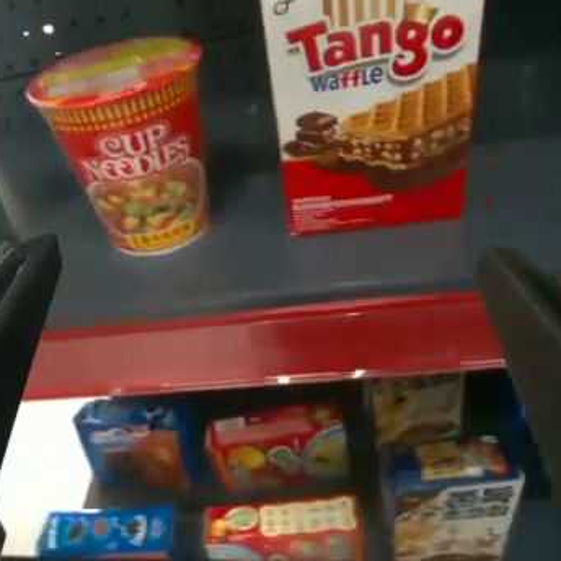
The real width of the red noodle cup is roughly 74 mm.
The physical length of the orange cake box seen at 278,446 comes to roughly 151 mm.
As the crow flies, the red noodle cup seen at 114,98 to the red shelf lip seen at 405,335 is 182 mm.
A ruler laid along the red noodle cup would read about 118 mm.
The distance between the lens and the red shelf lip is 267 mm.
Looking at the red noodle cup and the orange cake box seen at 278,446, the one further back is the orange cake box.
